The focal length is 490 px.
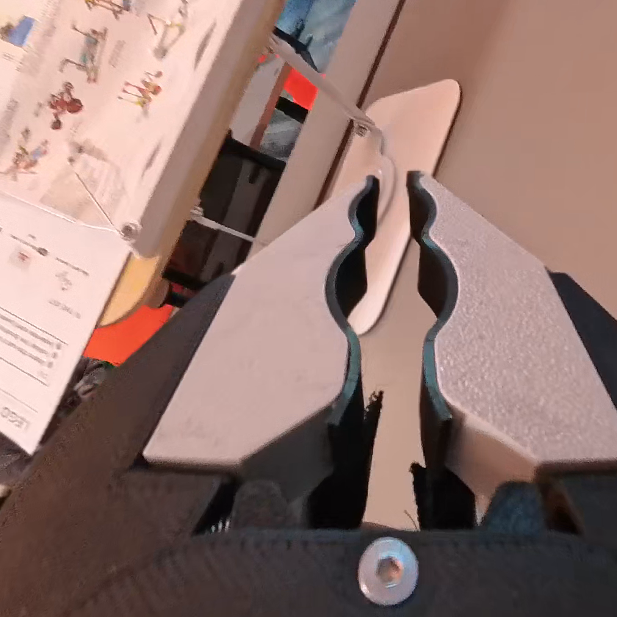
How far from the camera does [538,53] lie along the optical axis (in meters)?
0.291

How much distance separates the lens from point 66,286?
0.370 m

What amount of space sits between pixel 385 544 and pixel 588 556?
2.1 cm

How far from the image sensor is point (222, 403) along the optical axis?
77 mm

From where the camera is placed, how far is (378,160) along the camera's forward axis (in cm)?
43.4

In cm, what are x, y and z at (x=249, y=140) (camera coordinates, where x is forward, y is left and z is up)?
(172.2, 18.7, 60.8)

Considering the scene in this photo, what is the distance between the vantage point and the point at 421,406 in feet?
0.999

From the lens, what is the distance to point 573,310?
3.16 inches

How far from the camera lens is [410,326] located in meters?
0.338

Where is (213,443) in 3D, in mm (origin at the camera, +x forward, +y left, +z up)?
(72, 11, -17)

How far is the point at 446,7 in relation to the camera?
42.0 cm

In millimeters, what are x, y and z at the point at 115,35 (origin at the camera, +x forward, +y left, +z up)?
(356, 134, 200)

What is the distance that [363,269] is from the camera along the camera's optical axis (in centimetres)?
10.8

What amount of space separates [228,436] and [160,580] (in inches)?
0.74
